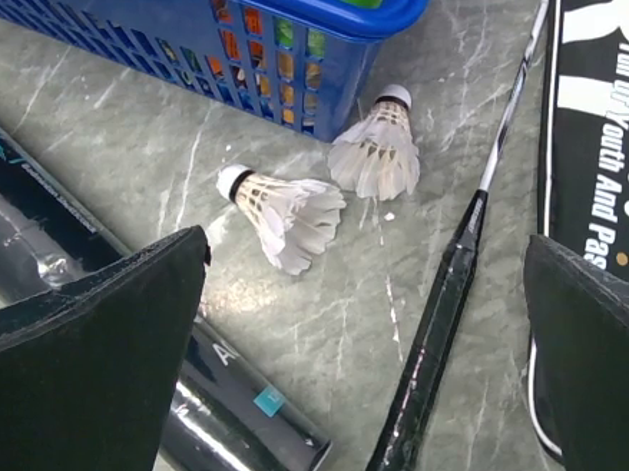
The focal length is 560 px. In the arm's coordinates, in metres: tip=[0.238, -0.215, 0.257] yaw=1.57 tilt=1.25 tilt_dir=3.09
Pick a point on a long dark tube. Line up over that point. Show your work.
Long dark tube: pixel (239, 443)
Spot straight below the gripper: (321, 332)
Offset right in the picture ~ -0.042 m
Offset up in the picture ~ -0.064 m
Picture right, in the arm's axes = (cos(yaw), sin(yaw)) = (cos(1.57), sin(1.57)) = (0.001, 1.000)
Picture up, in the arm's axes = (-sin(yaw), cos(yaw)) = (-1.000, 0.001)
Move = offset right * picture right + offset up * picture up = -0.042 * (0.001, 1.000) + (-0.064) * (-1.000, 0.001) = (0.064, -0.042) m
Goal = tip + move = (0.238, -0.215) + (0.064, -0.042) = (0.302, -0.257) m
Distance to move = sqrt(0.064**2 + (-0.042)**2) = 0.077 m
Lined up already (within 0.02 m)? 0.077 >= 0.02, so no
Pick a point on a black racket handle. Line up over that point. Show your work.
Black racket handle: pixel (393, 464)
Spot straight below the gripper: (321, 332)
Offset right in the picture ~ 0.045 m
Offset up in the picture ~ -0.078 m
Picture right, in the arm's axes = (cos(yaw), sin(yaw)) = (cos(1.57), sin(1.57)) = (0.001, 1.000)
Picture up, in the arm's axes = (-sin(yaw), cos(yaw)) = (-1.000, 0.001)
Move = offset right * picture right + offset up * picture up = 0.045 * (0.001, 1.000) + (-0.078) * (-1.000, 0.001) = (0.078, 0.045) m
Goal = tip + move = (0.238, -0.215) + (0.078, 0.045) = (0.316, -0.170) m
Distance to move = sqrt(0.078**2 + 0.045**2) = 0.090 m
Lined up already (within 0.02 m)? 0.090 >= 0.02, so no
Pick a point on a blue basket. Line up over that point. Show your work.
Blue basket: pixel (189, 17)
Spot straight below the gripper: (321, 332)
Offset right in the picture ~ -0.081 m
Offset up in the picture ~ 0.139 m
Picture right, in the arm's axes = (cos(yaw), sin(yaw)) = (cos(1.57), sin(1.57)) = (0.001, 1.000)
Picture up, in the arm's axes = (-sin(yaw), cos(yaw)) = (-1.000, 0.001)
Move = offset right * picture right + offset up * picture up = -0.081 * (0.001, 1.000) + 0.139 * (-1.000, 0.001) = (-0.139, -0.081) m
Goal = tip + move = (0.238, -0.215) + (-0.139, -0.081) = (0.099, -0.296) m
Distance to move = sqrt((-0.139)**2 + (-0.081)**2) = 0.161 m
Lined up already (within 0.02 m)? 0.161 >= 0.02, so no
